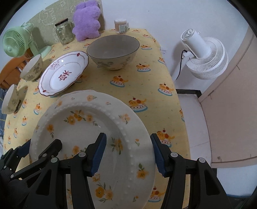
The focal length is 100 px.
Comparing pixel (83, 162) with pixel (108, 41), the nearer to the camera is pixel (83, 162).
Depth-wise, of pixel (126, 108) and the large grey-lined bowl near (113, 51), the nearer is pixel (126, 108).
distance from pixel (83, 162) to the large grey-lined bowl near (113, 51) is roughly 27 cm
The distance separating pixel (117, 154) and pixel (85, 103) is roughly 8 cm.
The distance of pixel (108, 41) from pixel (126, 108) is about 22 cm.
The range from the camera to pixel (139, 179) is 8 cm.
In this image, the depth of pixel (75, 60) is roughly 26 cm.
